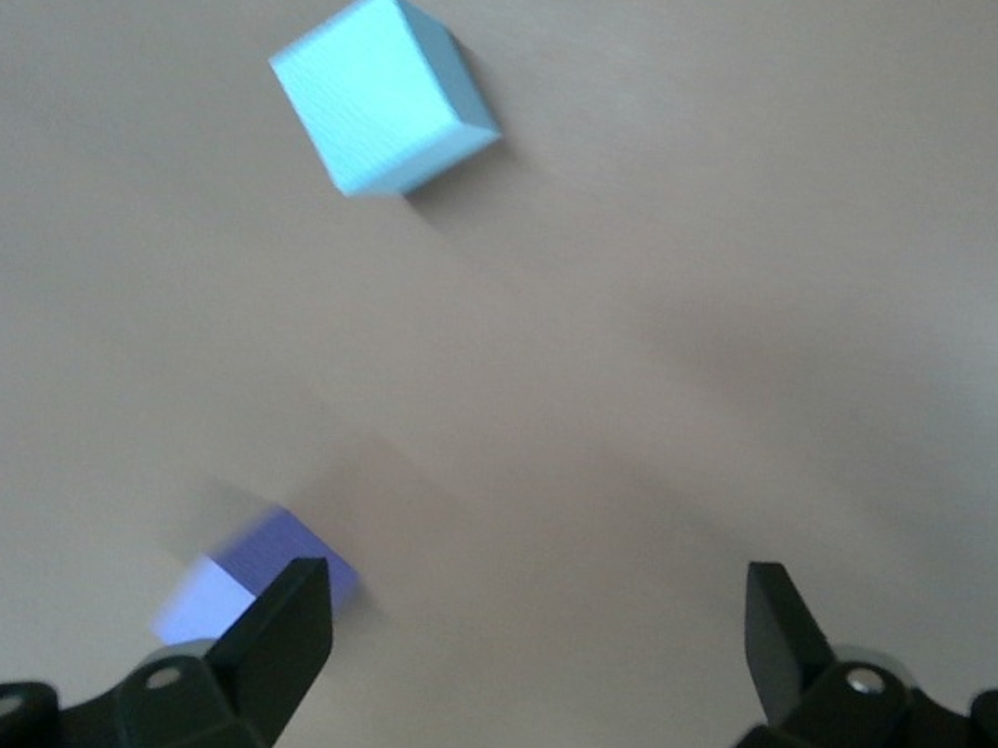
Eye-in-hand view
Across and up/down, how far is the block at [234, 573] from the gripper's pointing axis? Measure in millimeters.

161 mm left, then 71 mm down

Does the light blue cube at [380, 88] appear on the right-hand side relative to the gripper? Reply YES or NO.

NO

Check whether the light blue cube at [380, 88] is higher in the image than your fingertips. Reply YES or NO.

YES

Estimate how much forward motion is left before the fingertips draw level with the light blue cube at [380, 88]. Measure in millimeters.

Approx. 131 mm

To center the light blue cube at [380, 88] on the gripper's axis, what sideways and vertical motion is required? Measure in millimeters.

71 mm left, then 150 mm up

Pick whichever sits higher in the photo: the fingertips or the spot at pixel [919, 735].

The fingertips

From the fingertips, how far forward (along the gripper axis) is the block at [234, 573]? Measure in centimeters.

Approx. 18 cm

